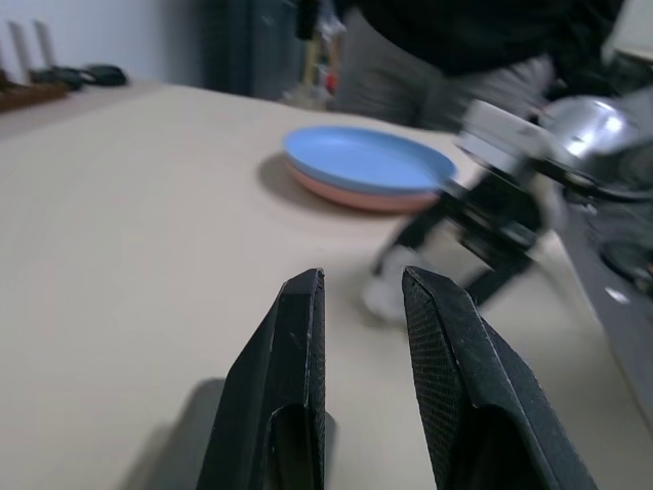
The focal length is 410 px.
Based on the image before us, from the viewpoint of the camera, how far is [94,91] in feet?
2.137

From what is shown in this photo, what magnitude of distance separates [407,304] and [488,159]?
16.6cm

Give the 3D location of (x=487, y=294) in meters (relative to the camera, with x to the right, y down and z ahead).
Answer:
(0.095, 0.029, 0.237)

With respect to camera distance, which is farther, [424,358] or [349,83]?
[349,83]

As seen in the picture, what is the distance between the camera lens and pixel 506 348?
6.7cm

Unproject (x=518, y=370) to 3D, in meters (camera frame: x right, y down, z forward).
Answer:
(0.031, 0.020, 0.064)

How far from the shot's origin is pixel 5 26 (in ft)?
1.989

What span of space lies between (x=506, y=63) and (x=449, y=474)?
2.919 ft

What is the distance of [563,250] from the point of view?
0.377 m

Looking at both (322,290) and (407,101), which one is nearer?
(322,290)

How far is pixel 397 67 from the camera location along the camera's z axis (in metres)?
0.811

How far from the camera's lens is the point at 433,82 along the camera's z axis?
2.671 ft

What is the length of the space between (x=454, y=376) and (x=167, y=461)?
0.126m

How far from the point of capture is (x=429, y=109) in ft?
2.723

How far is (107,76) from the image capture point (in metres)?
0.676

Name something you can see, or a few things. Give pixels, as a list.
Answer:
- person [459, 51]

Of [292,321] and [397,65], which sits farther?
[397,65]

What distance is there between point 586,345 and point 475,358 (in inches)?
10.32
